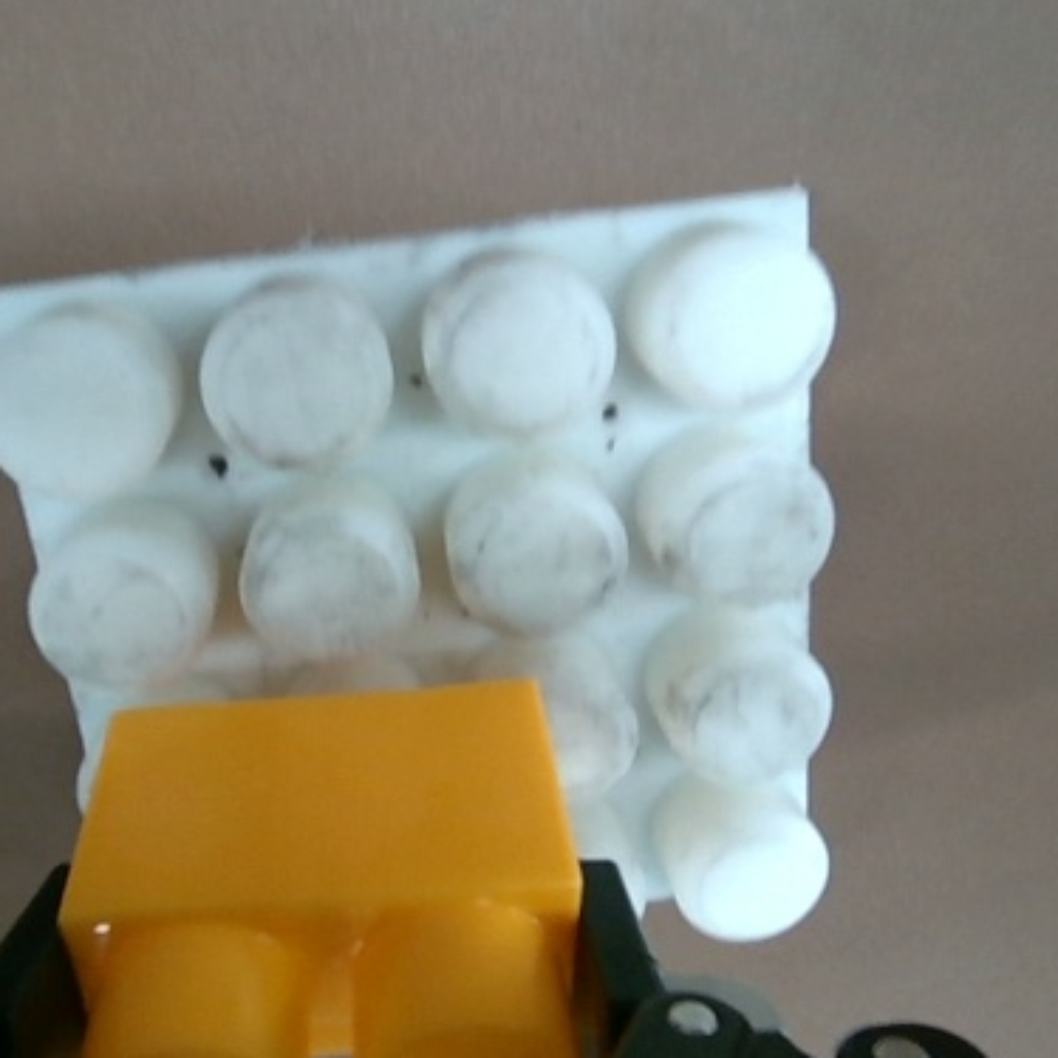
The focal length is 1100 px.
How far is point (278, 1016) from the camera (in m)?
0.124
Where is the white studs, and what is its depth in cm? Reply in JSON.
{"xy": [295, 369], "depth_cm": 14.5}
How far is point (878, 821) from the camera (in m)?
0.205
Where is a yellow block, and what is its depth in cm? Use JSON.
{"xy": [323, 892], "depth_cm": 13.0}
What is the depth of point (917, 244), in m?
0.170
